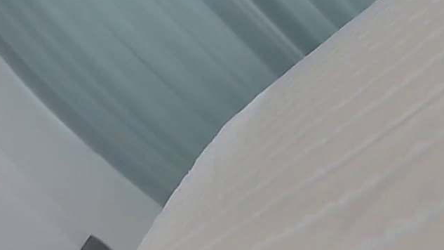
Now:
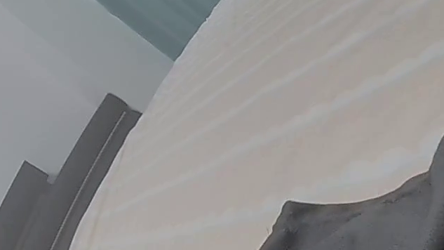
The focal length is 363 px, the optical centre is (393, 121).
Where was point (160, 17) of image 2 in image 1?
[146, 160]
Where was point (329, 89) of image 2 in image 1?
out of view
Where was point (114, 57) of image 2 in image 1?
[98, 199]
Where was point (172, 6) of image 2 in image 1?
[158, 150]
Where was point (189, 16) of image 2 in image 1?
[174, 160]
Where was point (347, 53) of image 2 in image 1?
out of view
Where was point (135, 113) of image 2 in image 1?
out of view
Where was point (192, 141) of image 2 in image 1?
out of view
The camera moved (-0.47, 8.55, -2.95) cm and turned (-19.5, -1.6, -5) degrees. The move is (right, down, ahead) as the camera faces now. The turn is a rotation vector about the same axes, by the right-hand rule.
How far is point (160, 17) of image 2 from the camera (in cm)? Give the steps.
Match in image 1: (146, 160)
Lens distortion: too large to triangulate
Depth by eye: about 201.9 cm
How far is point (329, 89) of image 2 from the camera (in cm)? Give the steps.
Match in image 1: out of view, so can't triangulate
Depth by eye: about 30.4 cm
